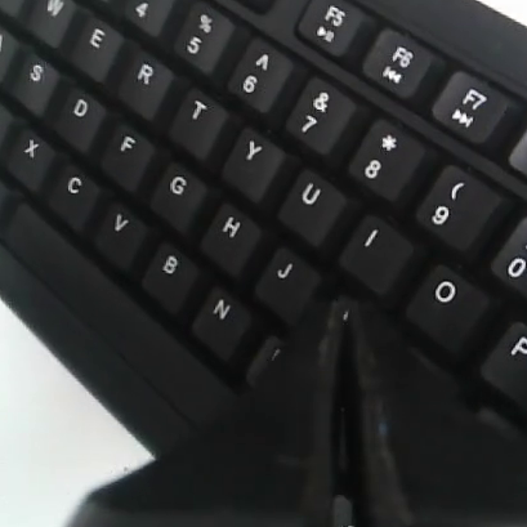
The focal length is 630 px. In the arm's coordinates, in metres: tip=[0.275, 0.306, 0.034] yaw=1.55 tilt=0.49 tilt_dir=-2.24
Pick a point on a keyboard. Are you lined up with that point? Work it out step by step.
Keyboard: at (201, 130)
Going straight down, the gripper lands at: (384, 345)
Error right in the image ≈ -0.051 m
Error up in the image ≈ 0.048 m
Image right, in the arm's axes = (cos(yaw), sin(yaw)) = (cos(1.55), sin(1.55)) = (0.021, 1.000)
Image up, in the arm's axes = (-sin(yaw), cos(yaw)) = (-1.000, 0.021)
Move = error right * image right + error up * image up = -0.051 * (0.021, 1.000) + 0.048 * (-1.000, 0.021) = (-0.049, -0.050) m
Target = tip + move = (0.275, 0.306) + (-0.049, -0.050) = (0.226, 0.256) m
Length of the move = sqrt((-0.049)^2 + (-0.050)^2) = 0.070 m
Lined up (within 0.02 m)? 0.070 >= 0.02, so no
